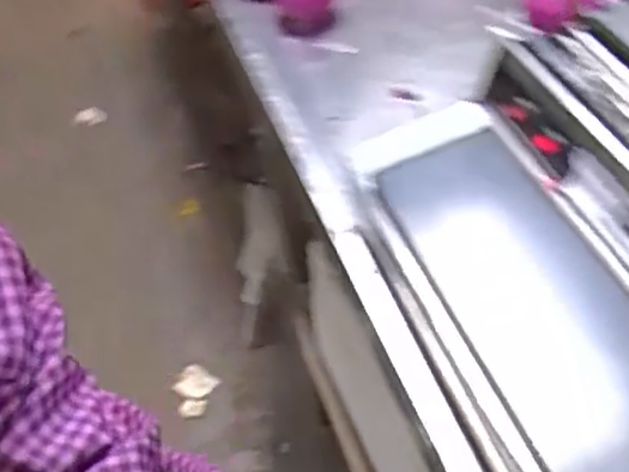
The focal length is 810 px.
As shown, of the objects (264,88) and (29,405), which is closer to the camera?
(29,405)

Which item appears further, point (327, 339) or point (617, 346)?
point (327, 339)

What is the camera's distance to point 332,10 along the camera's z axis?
44.78 inches

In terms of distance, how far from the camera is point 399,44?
1.081 meters

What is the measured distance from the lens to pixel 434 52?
1.067 metres

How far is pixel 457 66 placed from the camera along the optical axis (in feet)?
3.385

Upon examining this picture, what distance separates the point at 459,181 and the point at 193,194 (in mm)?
1433

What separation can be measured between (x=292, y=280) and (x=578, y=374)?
57.6cm

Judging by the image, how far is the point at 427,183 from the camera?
746 mm

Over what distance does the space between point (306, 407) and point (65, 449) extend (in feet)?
4.164

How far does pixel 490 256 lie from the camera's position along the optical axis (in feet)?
2.531

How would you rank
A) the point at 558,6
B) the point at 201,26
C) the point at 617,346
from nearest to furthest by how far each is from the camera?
1. the point at 617,346
2. the point at 558,6
3. the point at 201,26

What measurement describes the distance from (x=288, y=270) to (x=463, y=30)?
17.91 inches

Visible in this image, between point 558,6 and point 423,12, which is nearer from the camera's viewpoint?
point 558,6

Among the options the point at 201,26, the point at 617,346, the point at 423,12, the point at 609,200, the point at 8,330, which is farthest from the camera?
the point at 201,26

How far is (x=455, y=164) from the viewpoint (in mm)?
724

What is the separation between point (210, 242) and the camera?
2.106 metres

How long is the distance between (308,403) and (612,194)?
1.050 m

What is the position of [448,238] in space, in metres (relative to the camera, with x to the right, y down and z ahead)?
(0.132, 0.003, 0.780)

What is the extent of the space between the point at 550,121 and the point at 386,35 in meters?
0.428

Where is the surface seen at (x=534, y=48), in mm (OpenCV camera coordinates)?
(204, -174, 725)

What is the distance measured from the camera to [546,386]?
805 millimetres

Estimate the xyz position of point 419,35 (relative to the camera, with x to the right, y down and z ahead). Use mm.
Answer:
(146, -278, 1098)
